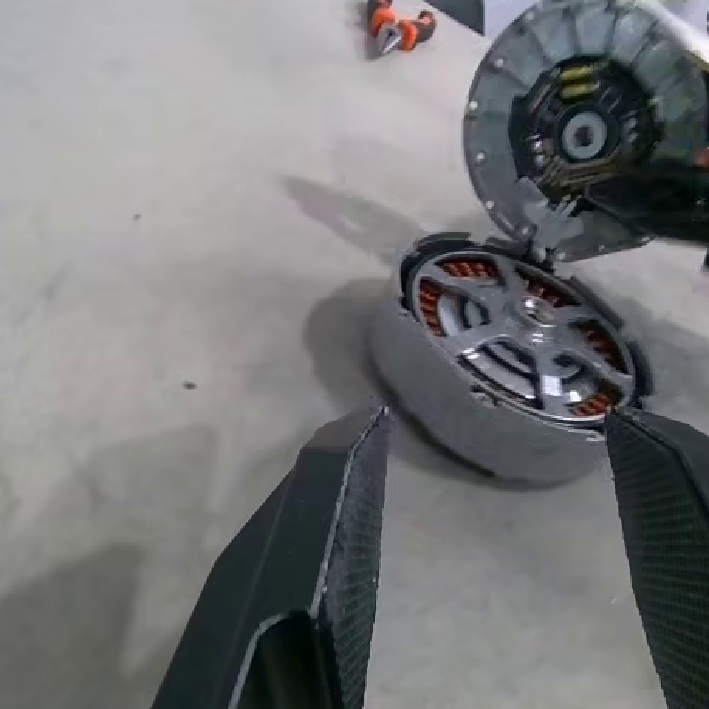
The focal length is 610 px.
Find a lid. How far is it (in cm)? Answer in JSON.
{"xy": [587, 127], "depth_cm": 22.7}
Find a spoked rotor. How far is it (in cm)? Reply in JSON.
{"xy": [537, 332], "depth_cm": 20.3}
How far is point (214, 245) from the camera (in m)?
0.204
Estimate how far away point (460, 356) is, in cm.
17.5
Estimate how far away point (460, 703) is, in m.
0.129
